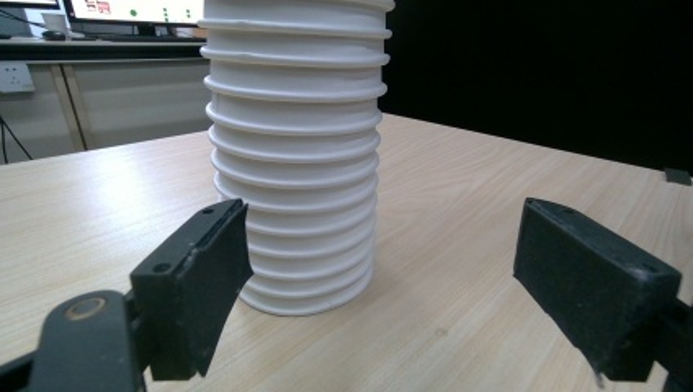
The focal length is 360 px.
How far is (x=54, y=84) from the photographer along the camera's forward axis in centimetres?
122.1

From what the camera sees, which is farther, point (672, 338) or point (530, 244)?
point (530, 244)

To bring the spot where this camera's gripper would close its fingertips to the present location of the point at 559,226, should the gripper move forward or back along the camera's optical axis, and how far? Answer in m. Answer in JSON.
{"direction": "back", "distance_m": 0.032}

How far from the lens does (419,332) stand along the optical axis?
0.581ft

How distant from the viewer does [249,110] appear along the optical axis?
0.477 ft

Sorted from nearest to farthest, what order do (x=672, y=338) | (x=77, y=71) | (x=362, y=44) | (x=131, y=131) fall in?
(x=672, y=338) < (x=362, y=44) < (x=77, y=71) < (x=131, y=131)

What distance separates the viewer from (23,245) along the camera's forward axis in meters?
0.236

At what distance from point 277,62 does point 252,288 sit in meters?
0.113

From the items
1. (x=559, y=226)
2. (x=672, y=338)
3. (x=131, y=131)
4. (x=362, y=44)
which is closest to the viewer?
(x=672, y=338)

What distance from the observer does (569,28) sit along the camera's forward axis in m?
0.600

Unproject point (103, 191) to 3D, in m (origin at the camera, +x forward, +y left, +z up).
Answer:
(0.318, 0.219, 0.004)

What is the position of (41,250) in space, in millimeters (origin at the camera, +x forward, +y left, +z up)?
(231, 201, -36)

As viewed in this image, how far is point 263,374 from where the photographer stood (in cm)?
15.2

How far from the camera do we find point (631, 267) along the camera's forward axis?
0.211ft

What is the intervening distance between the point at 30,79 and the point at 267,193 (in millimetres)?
1470

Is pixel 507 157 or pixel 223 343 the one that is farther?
pixel 507 157

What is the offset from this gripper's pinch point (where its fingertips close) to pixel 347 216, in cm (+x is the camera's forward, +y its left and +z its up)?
(6.2, 0.9, -0.2)

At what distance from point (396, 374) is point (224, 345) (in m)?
0.080

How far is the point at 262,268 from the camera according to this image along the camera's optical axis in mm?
177

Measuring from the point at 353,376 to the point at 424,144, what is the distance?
0.374 m

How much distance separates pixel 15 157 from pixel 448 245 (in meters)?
1.553

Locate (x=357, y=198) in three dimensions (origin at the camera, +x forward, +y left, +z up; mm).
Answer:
(175, -5, -1)

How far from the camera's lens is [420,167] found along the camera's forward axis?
398mm

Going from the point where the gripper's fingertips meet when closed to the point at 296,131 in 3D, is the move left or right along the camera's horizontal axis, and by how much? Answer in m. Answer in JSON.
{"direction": "left", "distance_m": 0.030}

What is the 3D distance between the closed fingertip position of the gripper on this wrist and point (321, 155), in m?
0.051

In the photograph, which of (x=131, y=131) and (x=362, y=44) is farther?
(x=131, y=131)

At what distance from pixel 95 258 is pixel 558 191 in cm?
39.1
